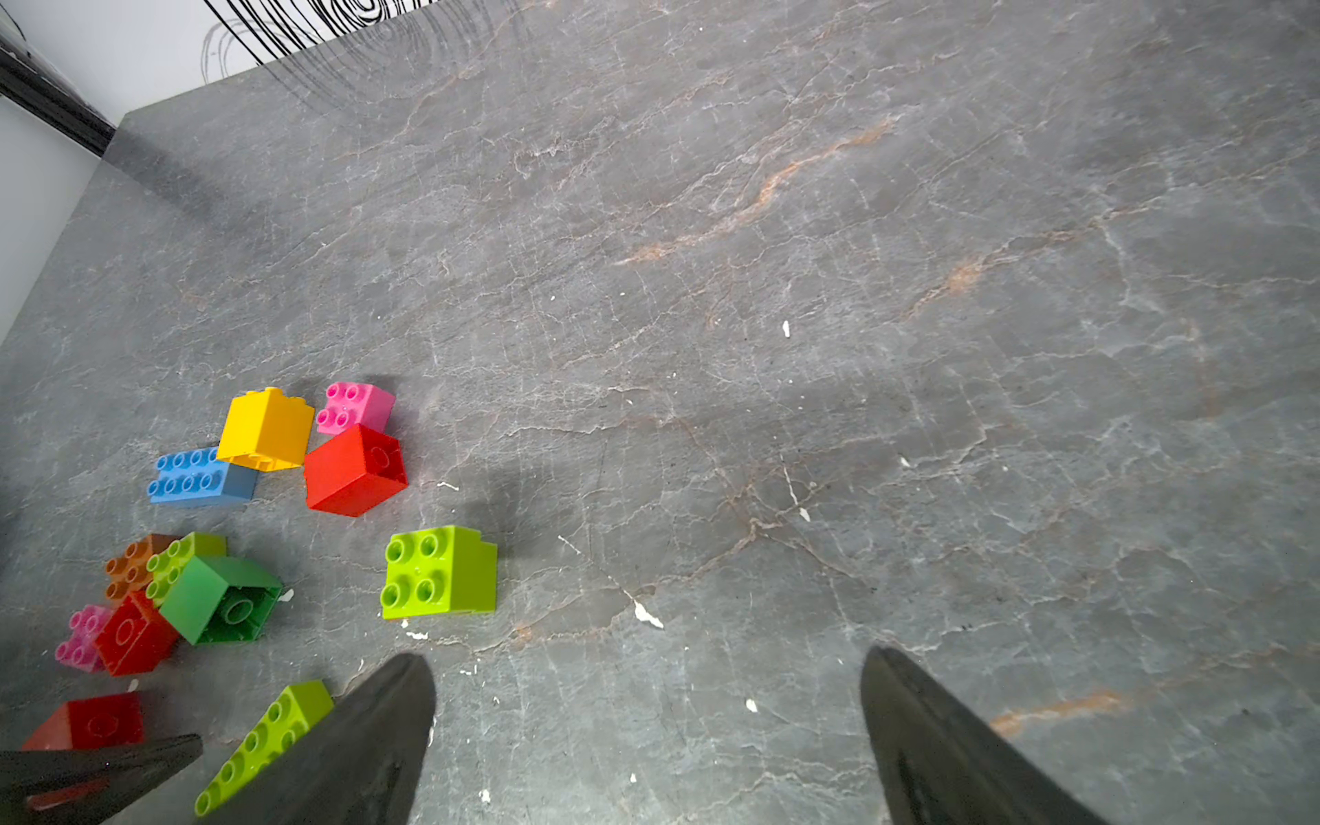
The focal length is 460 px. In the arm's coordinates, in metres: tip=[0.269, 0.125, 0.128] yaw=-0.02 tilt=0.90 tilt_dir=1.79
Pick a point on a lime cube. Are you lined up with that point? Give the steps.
Lime cube: at (437, 570)
Going straight down, the gripper lands at: (729, 647)
Offset right in the picture ≈ -0.109 m
Offset up in the picture ≈ 0.027 m
Picture right, in the arm's axes = (cos(yaw), sin(yaw)) = (cos(-0.02), sin(-0.02)) = (1.000, -0.020)
Picture up, in the arm's axes = (-sin(yaw), cos(yaw)) = (0.020, 1.000)
Move = offset right × picture right + offset up × picture up = -0.109 × (1.000, -0.020) + 0.027 × (0.020, 1.000) = (-0.108, 0.029) m
Goal = tip + move = (0.269, 0.125) + (-0.108, 0.029) = (0.161, 0.154) m
Length of the move = √((-0.108)² + 0.029²) = 0.112 m
Lined up (within 0.02 m)? 0.112 ≥ 0.02, so no
